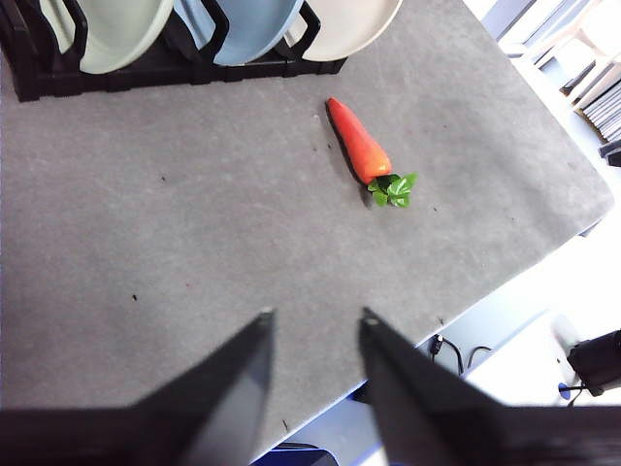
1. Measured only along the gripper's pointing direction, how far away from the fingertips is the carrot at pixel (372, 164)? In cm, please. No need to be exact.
Around 40 cm.
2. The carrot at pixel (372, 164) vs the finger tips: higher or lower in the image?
Higher.
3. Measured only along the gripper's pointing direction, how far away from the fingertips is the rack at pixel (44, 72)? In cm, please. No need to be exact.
Around 30 cm.
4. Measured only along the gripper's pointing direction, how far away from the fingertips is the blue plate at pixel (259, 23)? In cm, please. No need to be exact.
Around 40 cm.
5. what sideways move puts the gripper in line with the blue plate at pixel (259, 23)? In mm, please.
61 mm left.
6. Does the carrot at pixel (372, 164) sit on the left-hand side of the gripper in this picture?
No.
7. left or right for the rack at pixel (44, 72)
Left.
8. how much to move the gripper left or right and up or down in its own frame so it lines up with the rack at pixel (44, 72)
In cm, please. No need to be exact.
24 cm left; 7 cm up.
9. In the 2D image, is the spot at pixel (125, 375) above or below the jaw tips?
Below.
